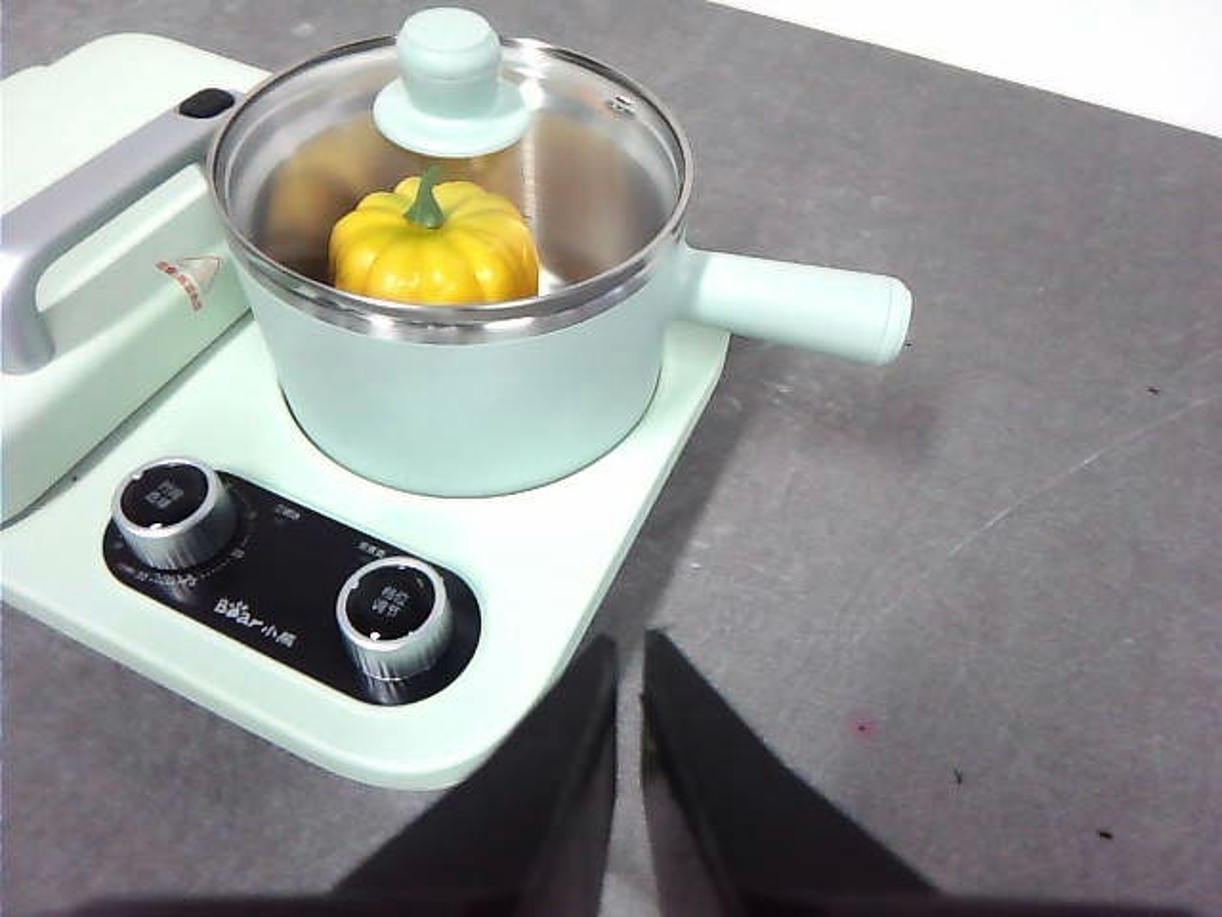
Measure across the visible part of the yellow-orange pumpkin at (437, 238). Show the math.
Actual size ~ 7.7 cm
Endpoints: (329, 238), (533, 238)
Size in the image = 533 - 329 = 204 px
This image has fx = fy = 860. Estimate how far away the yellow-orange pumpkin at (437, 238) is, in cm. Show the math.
Depth = focal length * actual size / size in the image = 860 * 7.7 / 204 = 32.5 cm
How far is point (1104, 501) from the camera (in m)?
0.405
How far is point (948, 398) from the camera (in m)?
0.440
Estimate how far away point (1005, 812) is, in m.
0.313
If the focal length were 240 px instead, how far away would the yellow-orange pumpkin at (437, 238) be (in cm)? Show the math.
Depth = focal length * actual size / size in the image = 240 * 7.7 / 204 = 9.1 cm
